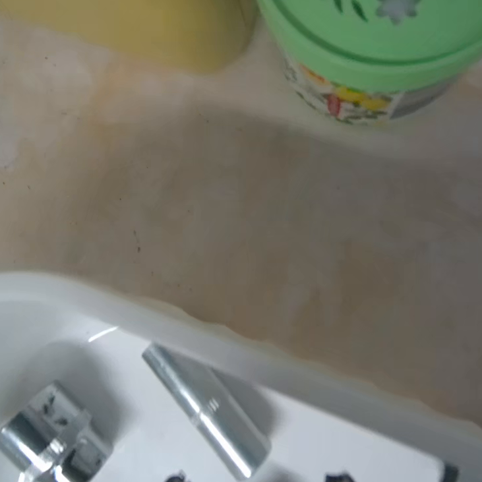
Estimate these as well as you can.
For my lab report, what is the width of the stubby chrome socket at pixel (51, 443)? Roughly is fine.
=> roughly 3 cm
